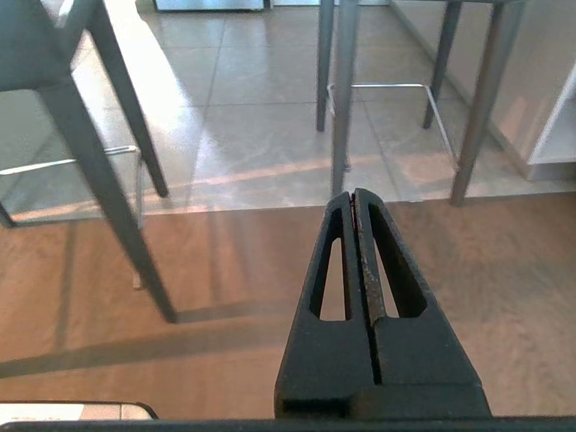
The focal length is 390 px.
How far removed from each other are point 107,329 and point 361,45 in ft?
5.49

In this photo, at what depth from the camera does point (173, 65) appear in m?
1.74

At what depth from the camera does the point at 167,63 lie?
1.75 m

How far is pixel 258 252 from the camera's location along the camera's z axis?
0.95m

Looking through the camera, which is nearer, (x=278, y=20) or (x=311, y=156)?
(x=311, y=156)

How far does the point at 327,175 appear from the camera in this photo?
3.799ft

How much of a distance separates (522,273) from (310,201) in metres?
0.56

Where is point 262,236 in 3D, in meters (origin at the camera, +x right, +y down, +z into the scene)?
(-0.060, 0.051, 0.991)

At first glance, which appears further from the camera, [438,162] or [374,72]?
[374,72]

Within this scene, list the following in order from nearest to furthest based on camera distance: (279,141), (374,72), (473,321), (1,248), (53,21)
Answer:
1. (53,21)
2. (473,321)
3. (1,248)
4. (279,141)
5. (374,72)

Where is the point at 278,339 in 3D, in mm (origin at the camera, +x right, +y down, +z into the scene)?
(-16, 250, 788)

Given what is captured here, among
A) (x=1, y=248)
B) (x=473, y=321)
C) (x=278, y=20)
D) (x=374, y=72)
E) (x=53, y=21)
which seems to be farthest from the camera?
(x=278, y=20)

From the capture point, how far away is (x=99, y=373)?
76.0 cm

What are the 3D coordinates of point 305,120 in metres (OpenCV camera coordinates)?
(0.066, -0.341, 1.385)

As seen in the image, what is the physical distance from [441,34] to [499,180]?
47.0 centimetres

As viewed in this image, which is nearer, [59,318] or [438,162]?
[59,318]

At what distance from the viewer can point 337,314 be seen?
2.740 ft

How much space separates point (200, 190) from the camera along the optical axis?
3.700ft

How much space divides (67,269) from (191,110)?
0.74 meters

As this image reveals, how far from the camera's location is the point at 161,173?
1.05 meters

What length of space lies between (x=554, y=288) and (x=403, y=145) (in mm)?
626

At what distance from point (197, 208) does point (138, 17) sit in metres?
1.64

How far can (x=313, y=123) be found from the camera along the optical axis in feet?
4.50
